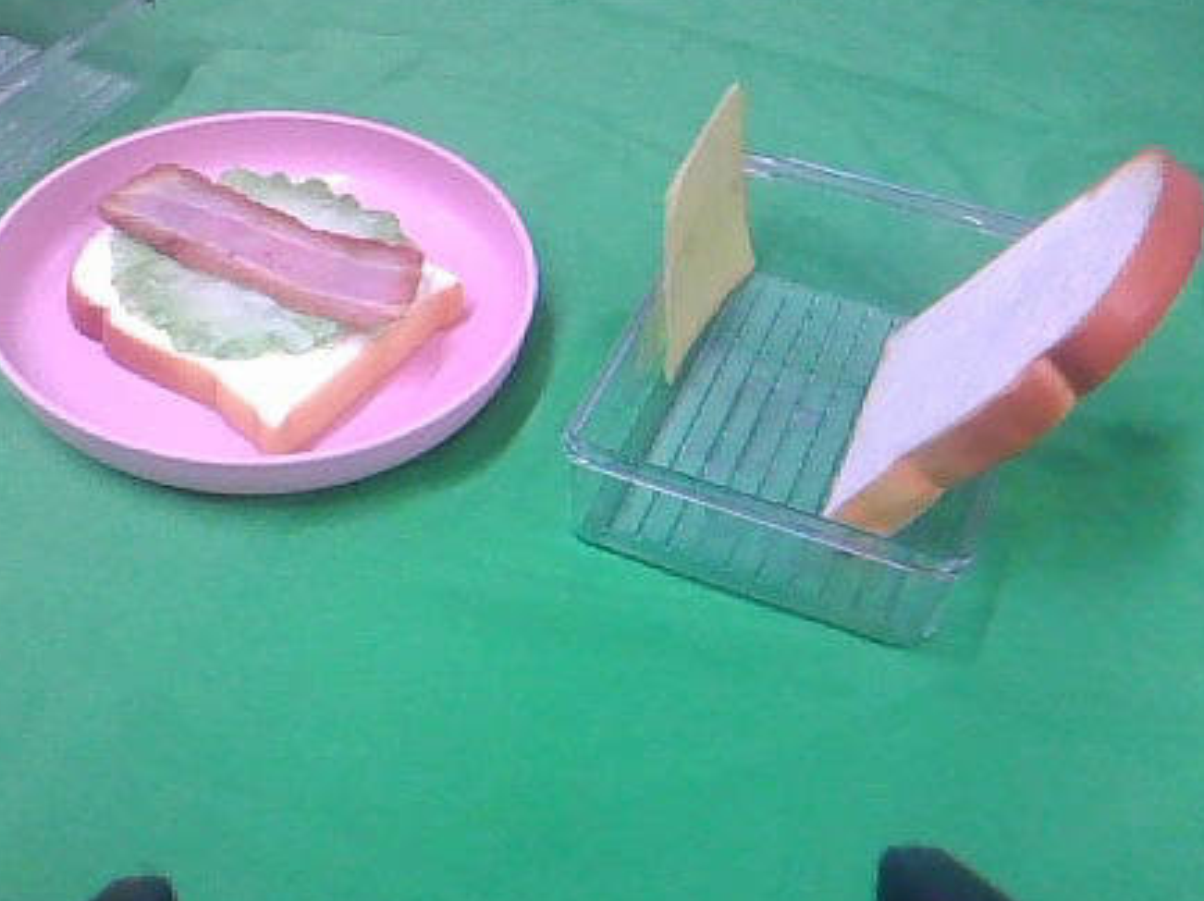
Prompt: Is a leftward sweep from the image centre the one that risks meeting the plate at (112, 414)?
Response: Yes

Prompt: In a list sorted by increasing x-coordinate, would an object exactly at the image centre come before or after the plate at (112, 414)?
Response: After

